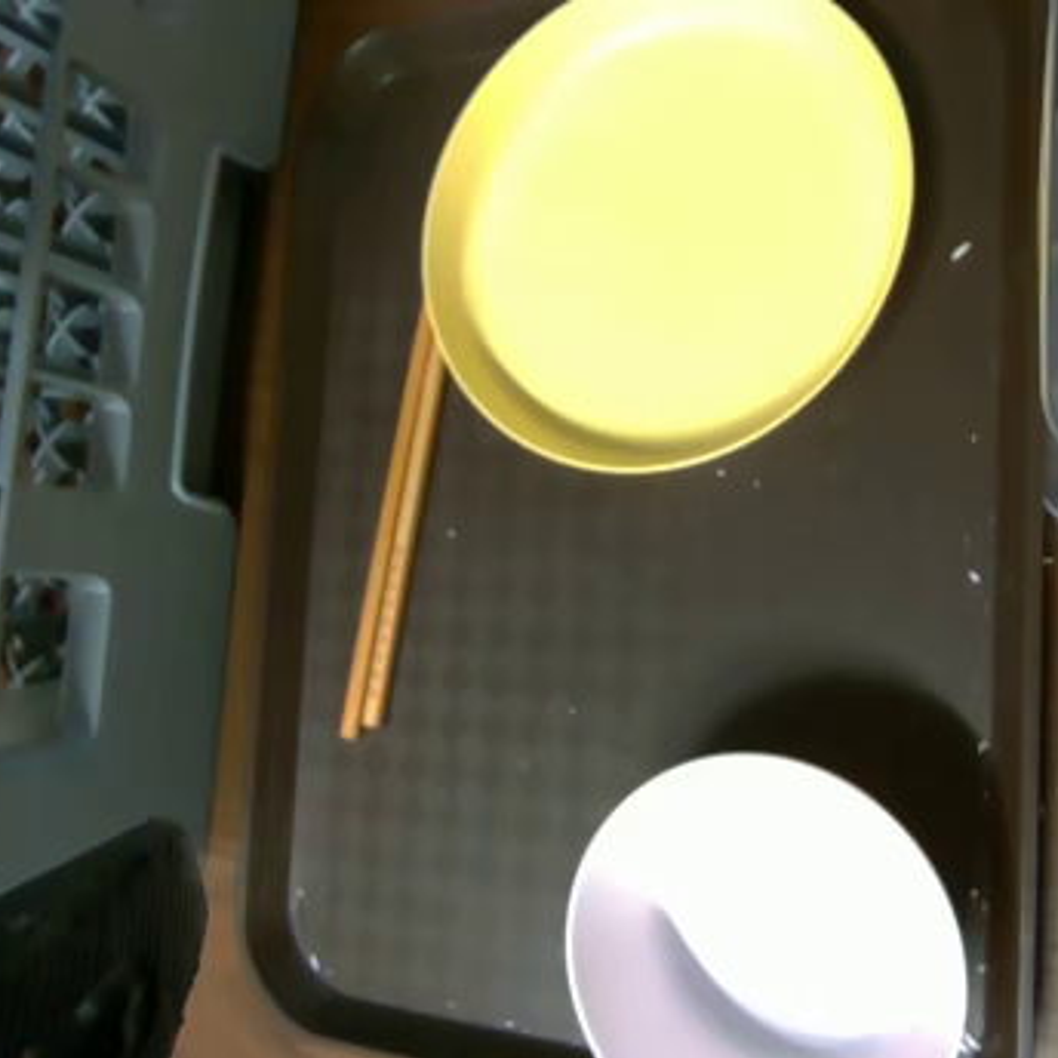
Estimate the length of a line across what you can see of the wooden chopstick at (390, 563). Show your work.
Physical size ≈ 16.0 cm
Opposite edges: (360, 732), (433, 332)
Apparent size = √((433 − 360)² + (732 − 332)²) = 407 px
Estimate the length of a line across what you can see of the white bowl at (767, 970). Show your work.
Physical size ≈ 11.7 cm
Opposite edges: (567, 930), (958, 930)
Apparent size = 958 − 567 = 391 px
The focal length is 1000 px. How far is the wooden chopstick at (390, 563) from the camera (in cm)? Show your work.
Distance from the camera = focal length × physical size ÷ apparent size = 1000 × 16.0 ÷ 407 = 39.3 cm
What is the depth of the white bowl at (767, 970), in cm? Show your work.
Distance from the camera = focal length × physical size ÷ apparent size = 1000 × 11.7 ÷ 391 = 29.9 cm
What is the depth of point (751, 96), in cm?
35.6
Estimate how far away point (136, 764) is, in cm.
39.1
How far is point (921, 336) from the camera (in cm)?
33.1
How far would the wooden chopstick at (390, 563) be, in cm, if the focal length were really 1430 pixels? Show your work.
Distance from the camera = focal length × physical size ÷ apparent size = 1430 × 16.0 ÷ 407 = 56.2 cm
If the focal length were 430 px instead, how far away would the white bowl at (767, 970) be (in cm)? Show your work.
Distance from the camera = focal length × physical size ÷ apparent size = 430 × 11.7 ÷ 391 = 12.9 cm
